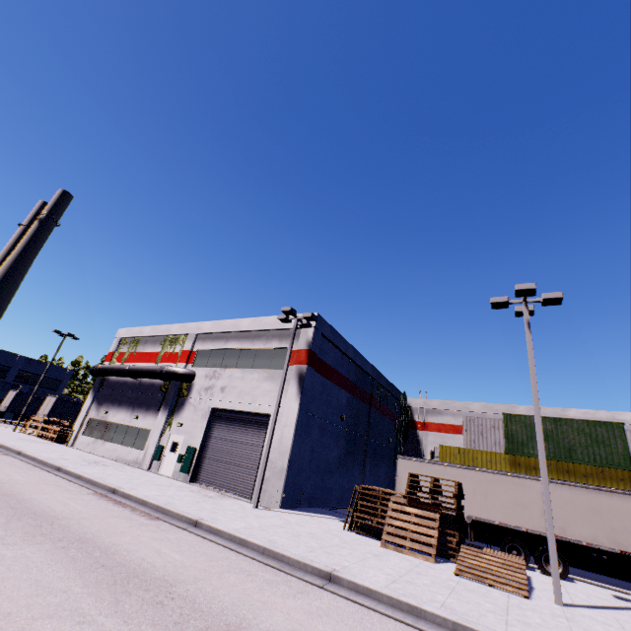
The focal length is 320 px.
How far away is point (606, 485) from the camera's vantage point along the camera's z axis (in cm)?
1859

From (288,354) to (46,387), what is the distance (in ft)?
208

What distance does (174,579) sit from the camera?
653cm

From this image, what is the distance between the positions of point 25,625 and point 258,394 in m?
15.5

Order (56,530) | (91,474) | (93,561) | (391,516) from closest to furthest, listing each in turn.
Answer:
(93,561), (56,530), (391,516), (91,474)

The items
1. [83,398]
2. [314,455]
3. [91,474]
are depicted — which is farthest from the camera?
[83,398]

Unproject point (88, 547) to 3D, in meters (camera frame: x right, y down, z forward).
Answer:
(-5.24, 5.35, 7.27)

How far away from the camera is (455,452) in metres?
23.0

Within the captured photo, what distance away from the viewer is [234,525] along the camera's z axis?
10.6 m

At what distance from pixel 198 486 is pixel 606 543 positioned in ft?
67.9

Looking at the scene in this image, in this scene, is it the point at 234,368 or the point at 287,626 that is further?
the point at 234,368

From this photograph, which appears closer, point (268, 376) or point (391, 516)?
point (391, 516)

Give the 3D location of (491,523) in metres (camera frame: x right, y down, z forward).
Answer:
(7.93, 9.35, 14.21)

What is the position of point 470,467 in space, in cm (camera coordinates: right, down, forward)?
(900, 883, 1828)

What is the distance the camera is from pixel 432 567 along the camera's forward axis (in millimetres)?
10273

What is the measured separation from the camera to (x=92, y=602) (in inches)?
202

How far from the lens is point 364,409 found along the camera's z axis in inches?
1034

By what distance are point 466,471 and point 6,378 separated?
229ft

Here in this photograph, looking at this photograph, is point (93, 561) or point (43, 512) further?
point (43, 512)

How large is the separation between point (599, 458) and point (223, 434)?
23.1 m

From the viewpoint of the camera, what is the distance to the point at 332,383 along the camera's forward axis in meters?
21.8

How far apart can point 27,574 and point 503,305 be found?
15983 millimetres

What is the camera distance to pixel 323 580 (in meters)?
7.89
